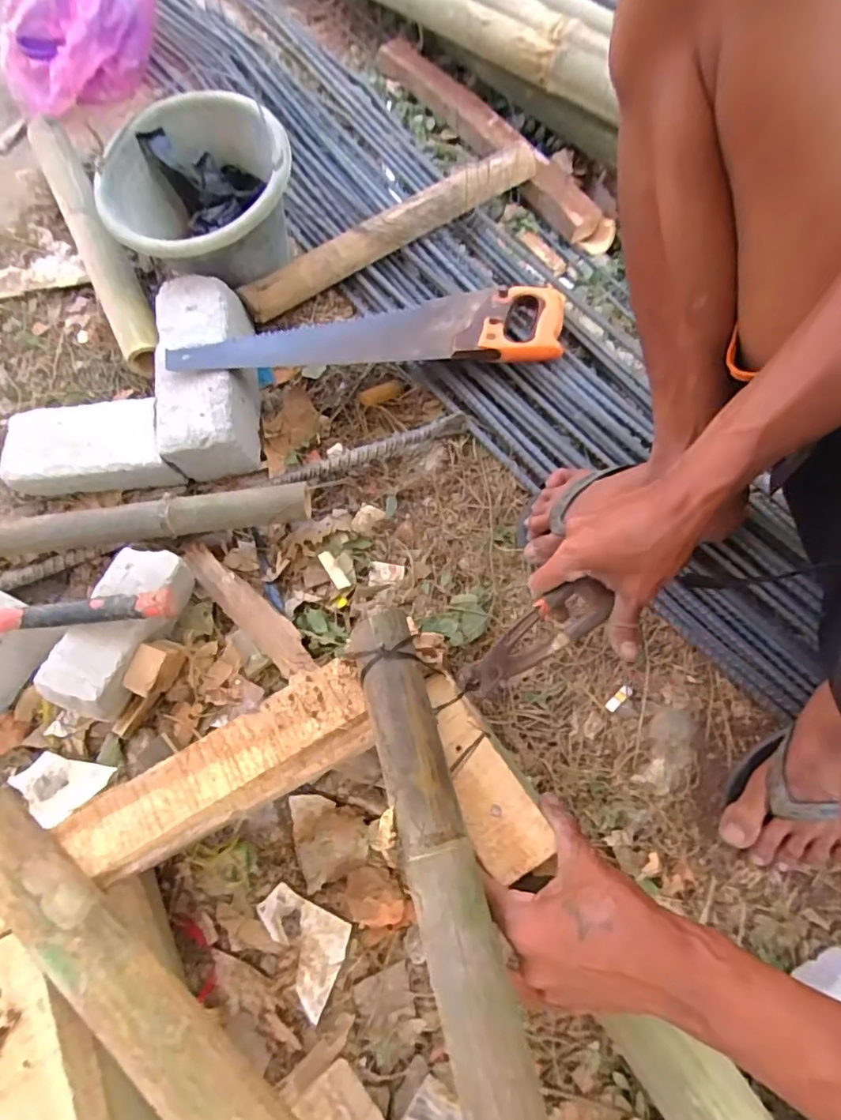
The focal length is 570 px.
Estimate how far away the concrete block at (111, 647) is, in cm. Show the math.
Opposite edges: (163, 550), (68, 711)
Real size ≈ 20.0 cm
Apparent size = √((163 − 68)² + (711 − 550)²) = 187 px
Distance = focal length × real size / apparent size = 570 × 20.0 / 187 = 61.0 cm
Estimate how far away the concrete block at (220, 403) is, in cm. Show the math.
Opposite edges: (204, 276), (208, 481)
Real size ≈ 27.6 cm
Apparent size = √((208 − 204)² + (481 − 276)²) = 205 px
Distance = focal length × real size / apparent size = 570 × 27.6 / 205 = 76.7 cm
